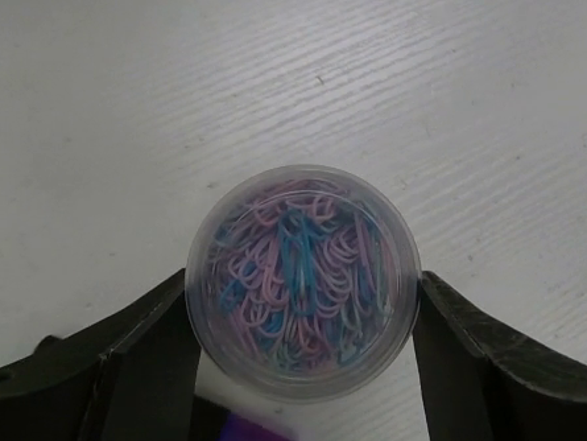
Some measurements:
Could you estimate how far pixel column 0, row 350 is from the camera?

19 cm

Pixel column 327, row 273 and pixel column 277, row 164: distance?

8 cm

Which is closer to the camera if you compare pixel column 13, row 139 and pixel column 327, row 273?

pixel column 327, row 273

